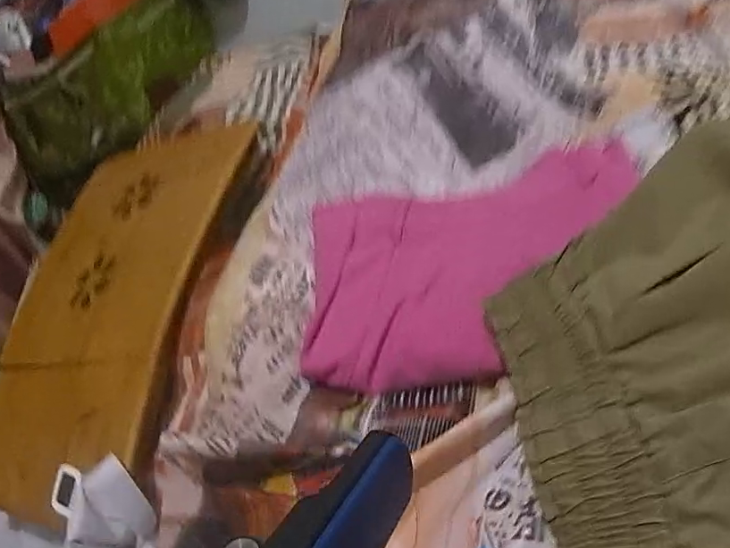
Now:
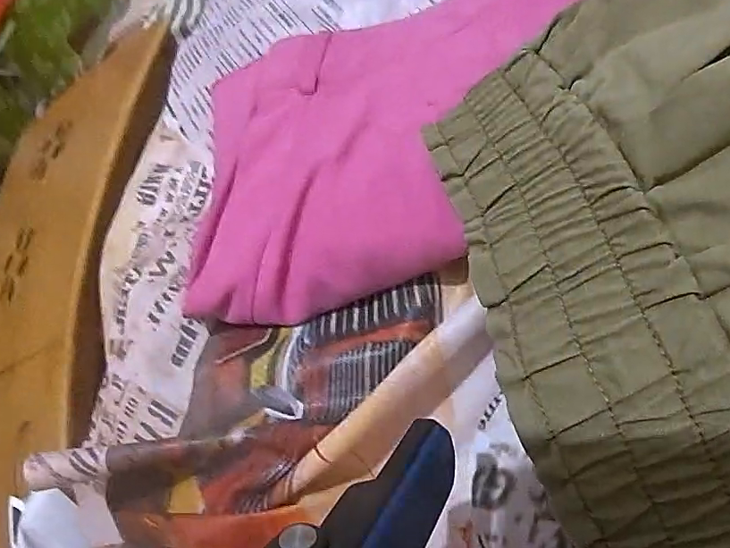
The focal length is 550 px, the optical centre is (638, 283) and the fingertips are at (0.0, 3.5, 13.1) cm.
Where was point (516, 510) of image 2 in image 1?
[509, 511]
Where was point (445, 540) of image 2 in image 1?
[463, 527]
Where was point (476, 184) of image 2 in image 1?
[515, 339]
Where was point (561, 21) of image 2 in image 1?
[572, 245]
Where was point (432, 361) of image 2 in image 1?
[471, 429]
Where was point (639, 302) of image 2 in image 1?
[594, 405]
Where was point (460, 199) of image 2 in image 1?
[505, 347]
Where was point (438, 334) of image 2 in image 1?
[477, 414]
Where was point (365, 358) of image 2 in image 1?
[422, 425]
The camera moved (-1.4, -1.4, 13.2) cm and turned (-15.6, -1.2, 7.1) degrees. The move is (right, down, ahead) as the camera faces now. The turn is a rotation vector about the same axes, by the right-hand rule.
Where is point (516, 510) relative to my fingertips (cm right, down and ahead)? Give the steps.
Match in image 1: (509, 511)
Lens distortion: too large to triangulate
Depth ≈ 13.8 cm
Right of the camera ≈ -3.3 cm
Down from the camera ≈ 6.2 cm
From the fingertips = (right, down, depth) - fingertips = (-3.3, 6.2, 13.8) - (0.0, 3.5, 13.1) = (-3.3, 2.7, 0.7) cm
Between the fingers? no
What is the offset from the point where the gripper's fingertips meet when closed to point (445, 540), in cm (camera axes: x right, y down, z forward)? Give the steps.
Match in image 1: (463, 527)
Lens distortion: too large to triangulate
Depth ≈ 14.2 cm
Right of the camera ≈ -5.7 cm
Down from the camera ≈ 7.5 cm
From the fingertips = (right, down, depth) - fingertips = (-5.7, 7.5, 14.2) - (0.0, 3.5, 13.1) = (-5.7, 4.0, 1.1) cm
Between the fingers? no
